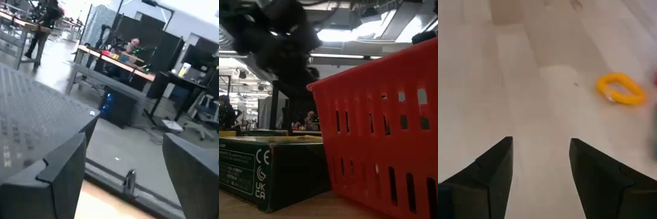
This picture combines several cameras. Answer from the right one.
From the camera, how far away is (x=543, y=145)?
219 millimetres

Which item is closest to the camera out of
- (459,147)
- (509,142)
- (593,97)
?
(509,142)

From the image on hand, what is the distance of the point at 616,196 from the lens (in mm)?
65

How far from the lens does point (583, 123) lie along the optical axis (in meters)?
0.243

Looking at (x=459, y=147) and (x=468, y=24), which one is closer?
(x=459, y=147)

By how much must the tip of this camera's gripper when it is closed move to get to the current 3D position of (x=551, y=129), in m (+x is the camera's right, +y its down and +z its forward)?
(0.008, 0.003, 0.123)

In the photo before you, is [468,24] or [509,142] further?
[468,24]

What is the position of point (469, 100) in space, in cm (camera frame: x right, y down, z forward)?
(-10.2, -1.2, 24.7)

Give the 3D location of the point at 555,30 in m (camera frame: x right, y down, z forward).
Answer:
(0.013, -0.144, 0.363)

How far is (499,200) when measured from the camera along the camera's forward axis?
0.072 metres

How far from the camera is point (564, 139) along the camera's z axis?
228mm

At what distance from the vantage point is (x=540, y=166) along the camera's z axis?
0.206m

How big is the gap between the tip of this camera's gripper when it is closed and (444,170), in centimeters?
13.8

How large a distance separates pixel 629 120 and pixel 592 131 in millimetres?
50

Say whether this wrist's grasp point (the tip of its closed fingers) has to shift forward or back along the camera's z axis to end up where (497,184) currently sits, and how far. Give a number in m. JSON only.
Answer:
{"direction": "back", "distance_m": 0.042}

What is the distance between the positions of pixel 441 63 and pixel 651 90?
30.9cm

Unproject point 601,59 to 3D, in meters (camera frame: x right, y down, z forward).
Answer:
(0.085, -0.078, 0.326)

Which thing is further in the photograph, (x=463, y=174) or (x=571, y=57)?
(x=571, y=57)

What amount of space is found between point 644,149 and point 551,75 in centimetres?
14.9

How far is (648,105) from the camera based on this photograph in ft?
0.916

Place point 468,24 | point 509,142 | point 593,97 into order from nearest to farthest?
point 509,142 → point 593,97 → point 468,24

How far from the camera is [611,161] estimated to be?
0.264ft

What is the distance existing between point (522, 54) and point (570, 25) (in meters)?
0.126

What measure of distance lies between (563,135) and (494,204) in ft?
0.564

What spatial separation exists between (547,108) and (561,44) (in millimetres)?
142

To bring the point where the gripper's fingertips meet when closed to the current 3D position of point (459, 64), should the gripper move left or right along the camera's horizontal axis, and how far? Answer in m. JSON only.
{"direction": "left", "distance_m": 0.129}

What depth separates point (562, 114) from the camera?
248mm
